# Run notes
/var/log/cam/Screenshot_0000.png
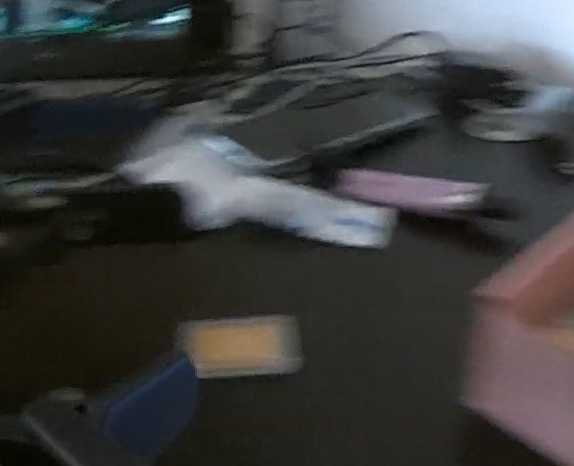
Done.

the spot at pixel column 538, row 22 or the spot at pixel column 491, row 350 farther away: The spot at pixel column 538, row 22.
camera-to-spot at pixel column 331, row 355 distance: 27.1 centimeters.
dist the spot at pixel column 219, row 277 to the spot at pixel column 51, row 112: 12.4 centimeters.
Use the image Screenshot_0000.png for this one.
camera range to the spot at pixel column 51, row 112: 26.5 centimeters.
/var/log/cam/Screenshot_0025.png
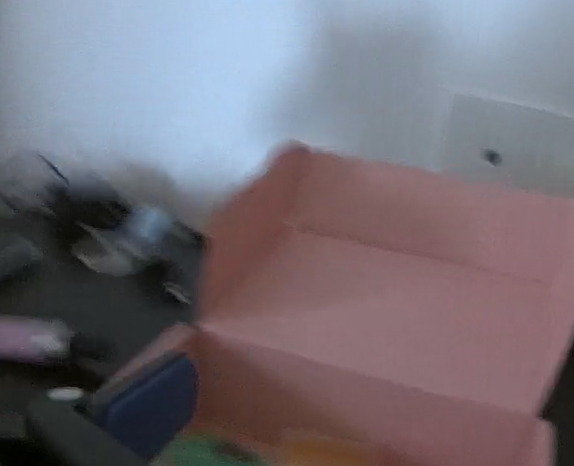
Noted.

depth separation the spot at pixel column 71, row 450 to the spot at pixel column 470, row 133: 39.7 centimeters.
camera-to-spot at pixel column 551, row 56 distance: 43.6 centimeters.
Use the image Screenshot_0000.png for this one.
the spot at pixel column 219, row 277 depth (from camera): 32.6 centimeters.
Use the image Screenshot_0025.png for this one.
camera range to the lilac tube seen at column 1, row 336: 34.3 centimeters.
